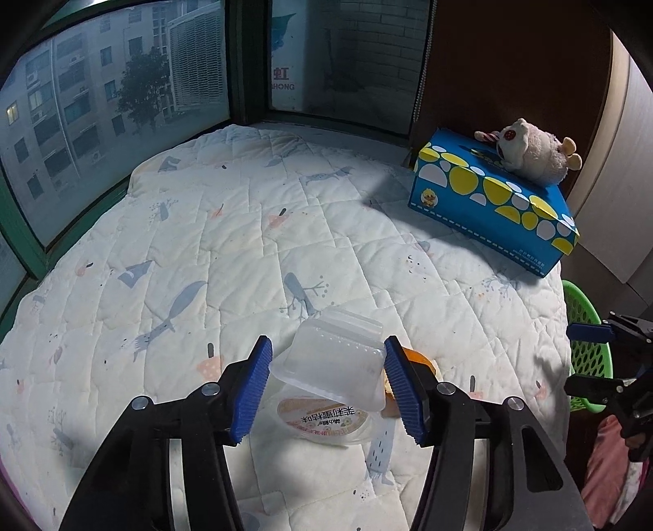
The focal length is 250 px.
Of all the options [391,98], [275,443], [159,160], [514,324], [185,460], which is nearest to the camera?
[185,460]

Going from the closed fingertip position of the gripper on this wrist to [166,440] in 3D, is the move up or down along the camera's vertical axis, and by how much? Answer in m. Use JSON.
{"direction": "down", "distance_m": 0.020}

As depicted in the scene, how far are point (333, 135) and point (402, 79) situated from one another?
1.823 feet

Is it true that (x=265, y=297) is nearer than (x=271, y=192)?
Yes

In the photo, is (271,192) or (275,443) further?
(271,192)

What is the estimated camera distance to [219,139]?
434 millimetres

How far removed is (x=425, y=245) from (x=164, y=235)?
318 mm

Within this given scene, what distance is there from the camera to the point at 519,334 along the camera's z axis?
0.197 m

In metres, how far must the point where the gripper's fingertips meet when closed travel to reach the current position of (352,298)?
0.096

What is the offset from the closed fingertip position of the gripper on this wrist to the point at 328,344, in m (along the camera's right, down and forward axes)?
(0.001, -0.005, -0.020)

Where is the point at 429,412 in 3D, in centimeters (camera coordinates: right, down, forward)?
(3.4, 4.4, 6.9)

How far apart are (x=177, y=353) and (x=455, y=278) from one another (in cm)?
27.6

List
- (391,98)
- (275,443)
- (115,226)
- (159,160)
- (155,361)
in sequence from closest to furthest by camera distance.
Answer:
(275,443), (155,361), (115,226), (159,160), (391,98)

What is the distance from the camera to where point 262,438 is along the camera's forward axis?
0.476 ft

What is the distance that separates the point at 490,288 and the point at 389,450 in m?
0.196

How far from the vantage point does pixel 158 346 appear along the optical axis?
181mm

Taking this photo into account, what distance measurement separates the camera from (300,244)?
26.2cm

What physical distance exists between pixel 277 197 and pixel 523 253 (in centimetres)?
33.0

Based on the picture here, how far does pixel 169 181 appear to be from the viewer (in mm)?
346

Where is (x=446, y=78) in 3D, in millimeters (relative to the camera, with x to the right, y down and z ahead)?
(185, -304, 259)

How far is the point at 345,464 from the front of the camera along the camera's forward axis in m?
0.136

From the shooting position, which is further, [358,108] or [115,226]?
[358,108]

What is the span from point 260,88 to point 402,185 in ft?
1.643

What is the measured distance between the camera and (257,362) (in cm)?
9.8

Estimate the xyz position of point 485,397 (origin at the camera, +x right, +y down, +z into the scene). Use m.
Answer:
(0.133, 0.099, 0.162)

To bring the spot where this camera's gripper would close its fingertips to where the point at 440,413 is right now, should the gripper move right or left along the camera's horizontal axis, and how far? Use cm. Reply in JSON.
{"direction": "right", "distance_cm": 3.8}

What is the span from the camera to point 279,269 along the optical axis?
24.0 centimetres
